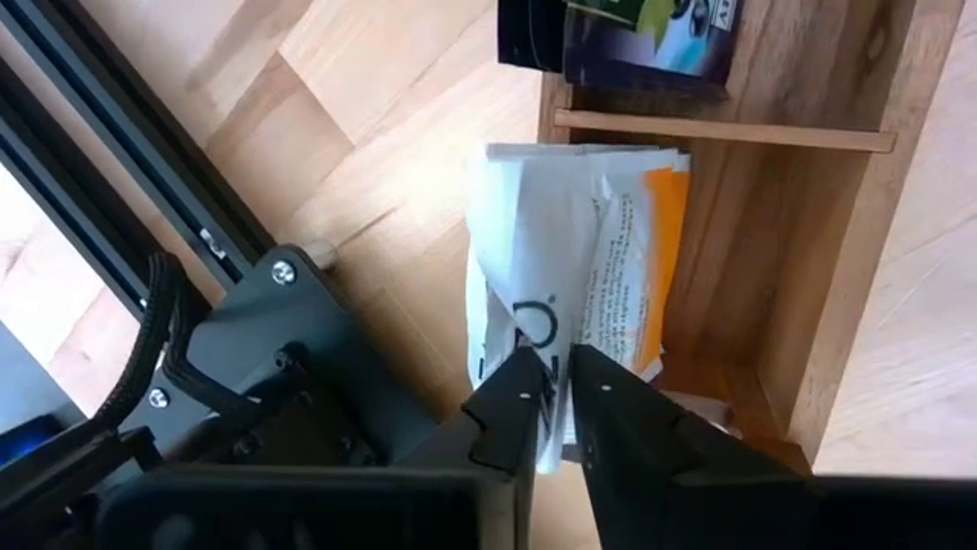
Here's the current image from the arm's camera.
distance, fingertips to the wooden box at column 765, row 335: 3.7 inches
